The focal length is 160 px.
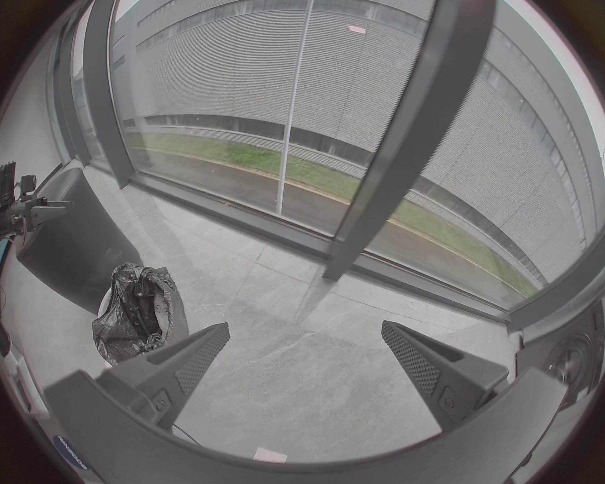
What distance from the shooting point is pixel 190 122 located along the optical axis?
1.555ft

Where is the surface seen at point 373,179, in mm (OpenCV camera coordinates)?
(166, -149, 349)

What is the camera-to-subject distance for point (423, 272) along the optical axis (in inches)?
26.36

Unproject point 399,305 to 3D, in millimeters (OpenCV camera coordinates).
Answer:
(413, 264, 611)

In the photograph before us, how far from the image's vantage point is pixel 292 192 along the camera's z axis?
1.968 feet

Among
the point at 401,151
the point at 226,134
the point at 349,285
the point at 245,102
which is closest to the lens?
the point at 401,151

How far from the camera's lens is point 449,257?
0.565m

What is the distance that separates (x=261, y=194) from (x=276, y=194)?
0.238ft

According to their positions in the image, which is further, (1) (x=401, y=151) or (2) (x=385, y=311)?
(2) (x=385, y=311)

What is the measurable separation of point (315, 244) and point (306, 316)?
28.7cm

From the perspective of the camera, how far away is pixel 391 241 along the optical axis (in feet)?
2.013

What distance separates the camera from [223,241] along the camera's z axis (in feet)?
2.158

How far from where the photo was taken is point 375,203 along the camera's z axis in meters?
0.338

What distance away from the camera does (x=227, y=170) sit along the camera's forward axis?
2.010 feet

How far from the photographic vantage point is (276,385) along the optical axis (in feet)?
1.290

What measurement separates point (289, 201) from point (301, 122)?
0.298 meters

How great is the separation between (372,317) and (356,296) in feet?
0.346

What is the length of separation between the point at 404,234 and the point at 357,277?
25.5 centimetres

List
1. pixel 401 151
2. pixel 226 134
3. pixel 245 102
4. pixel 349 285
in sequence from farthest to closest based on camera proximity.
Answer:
1. pixel 349 285
2. pixel 226 134
3. pixel 245 102
4. pixel 401 151

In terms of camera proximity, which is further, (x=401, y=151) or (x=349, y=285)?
(x=349, y=285)

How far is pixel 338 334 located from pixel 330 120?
0.662 meters

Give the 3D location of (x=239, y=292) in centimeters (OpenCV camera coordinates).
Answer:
(-22.1, 17.3, 54.8)
